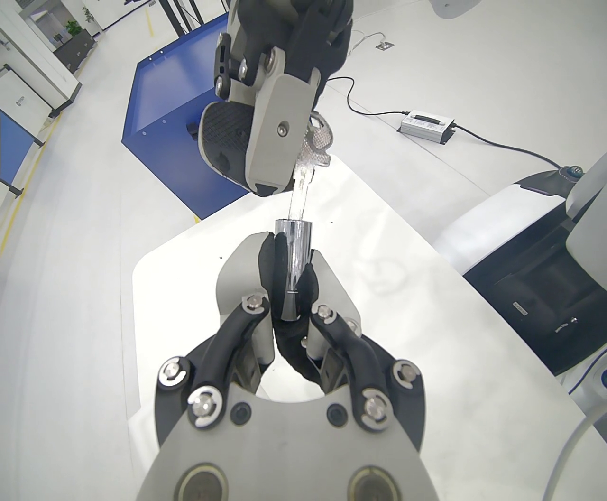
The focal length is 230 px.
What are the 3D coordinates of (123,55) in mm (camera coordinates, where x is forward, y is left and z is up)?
(4094, 3300, 3927)

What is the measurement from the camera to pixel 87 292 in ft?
4.850

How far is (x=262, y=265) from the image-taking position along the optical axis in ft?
0.337

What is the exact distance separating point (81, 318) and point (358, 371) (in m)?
1.935

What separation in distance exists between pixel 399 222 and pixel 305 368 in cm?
39.3

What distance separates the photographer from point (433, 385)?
0.297 m

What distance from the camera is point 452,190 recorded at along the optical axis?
43.09 inches

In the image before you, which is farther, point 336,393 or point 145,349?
point 145,349

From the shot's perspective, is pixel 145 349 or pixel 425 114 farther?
pixel 425 114

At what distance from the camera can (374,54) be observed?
187.4 centimetres

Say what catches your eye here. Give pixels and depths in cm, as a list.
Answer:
- chrome cylinder (297, 266): 10.9 cm
- power adapter (426, 125): 124.6 cm
- silver key (309, 161): 11.7 cm

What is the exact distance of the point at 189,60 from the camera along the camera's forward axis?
634mm

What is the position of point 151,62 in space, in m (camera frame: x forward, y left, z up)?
(0.784, 0.517, 0.708)

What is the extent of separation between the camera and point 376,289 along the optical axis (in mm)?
381

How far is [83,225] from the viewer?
1894mm

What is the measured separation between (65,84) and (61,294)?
5.303 metres

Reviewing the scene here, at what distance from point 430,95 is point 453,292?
171.5cm

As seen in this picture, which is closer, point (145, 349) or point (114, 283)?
point (145, 349)
